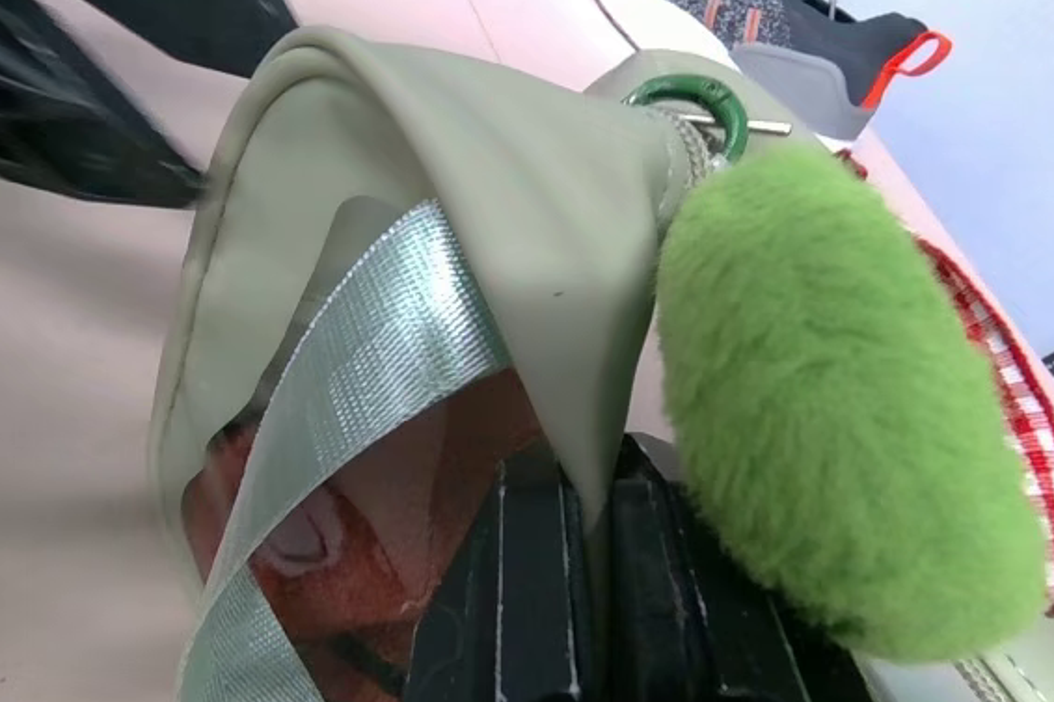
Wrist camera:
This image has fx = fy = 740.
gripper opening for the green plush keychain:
2.7 centimetres
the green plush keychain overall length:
4.8 centimetres
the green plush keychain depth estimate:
5.6 centimetres
